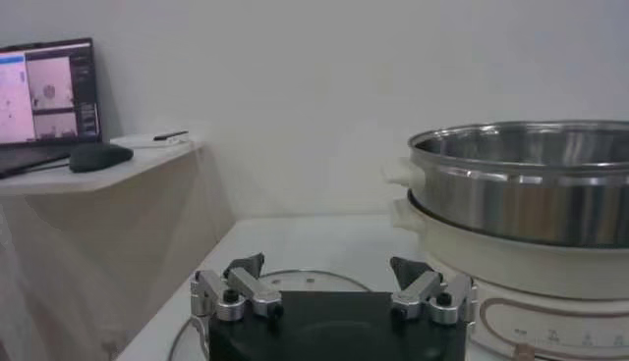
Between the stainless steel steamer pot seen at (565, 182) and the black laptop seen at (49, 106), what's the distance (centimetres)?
100.2 cm
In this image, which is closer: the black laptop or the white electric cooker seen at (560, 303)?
the white electric cooker
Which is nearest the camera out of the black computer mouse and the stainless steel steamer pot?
the stainless steel steamer pot
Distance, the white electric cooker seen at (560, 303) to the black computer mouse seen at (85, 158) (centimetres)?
65.3 cm
